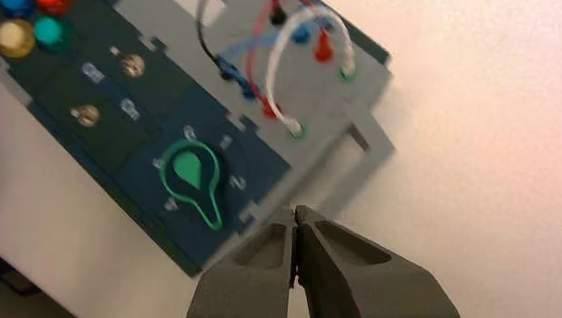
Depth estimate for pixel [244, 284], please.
Pixel [244, 284] lies at roughly 0.080 m from the camera.

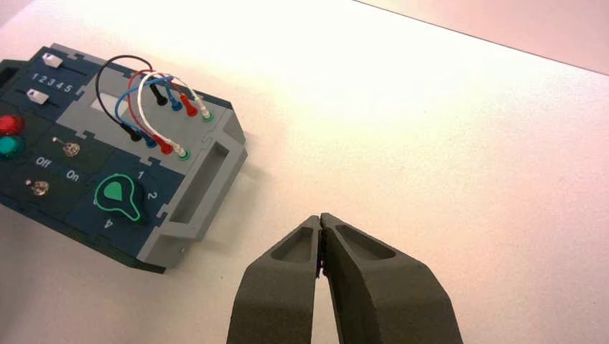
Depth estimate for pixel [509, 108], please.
Pixel [509, 108] lies at roughly 0.459 m from the camera.

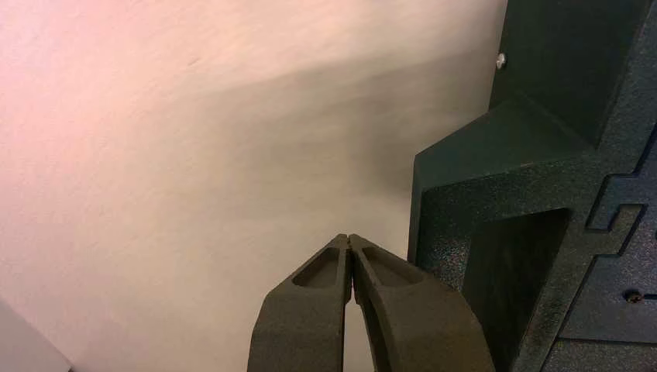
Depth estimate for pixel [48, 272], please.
Pixel [48, 272] lies at roughly 0.269 m from the camera.

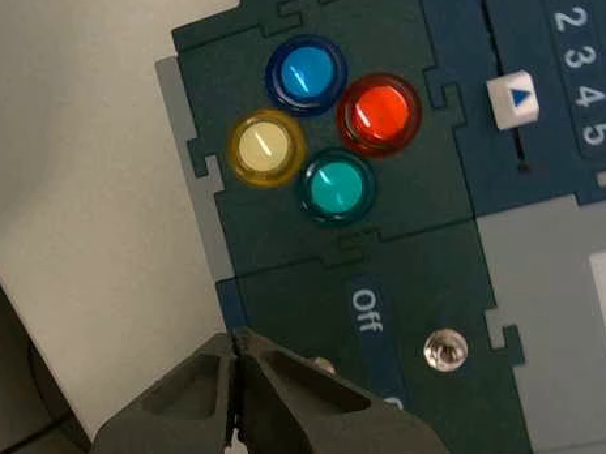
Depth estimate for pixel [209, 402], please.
Pixel [209, 402] lies at roughly 0.092 m from the camera.

